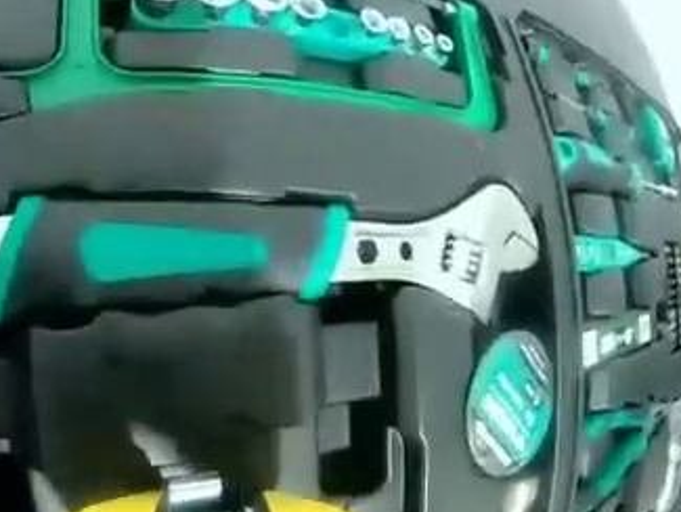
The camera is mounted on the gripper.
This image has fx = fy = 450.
### From the camera's point of view, which is nearer: the spot at (466, 227) or the spot at (453, 498)?
The spot at (453, 498).

### Which object has the greater depth, the spot at (120, 19) or the spot at (449, 328)?
The spot at (449, 328).

### If I'm looking through this camera, how far away is the spot at (114, 294), in centimeters?
8.9 cm.

### From where this photo was taken, how far away is the spot at (193, 305), in centimeters?
9.7 cm.

### Now find how far the spot at (252, 473) is from the spot at (193, 305). Use centimeters.
4.3 cm.

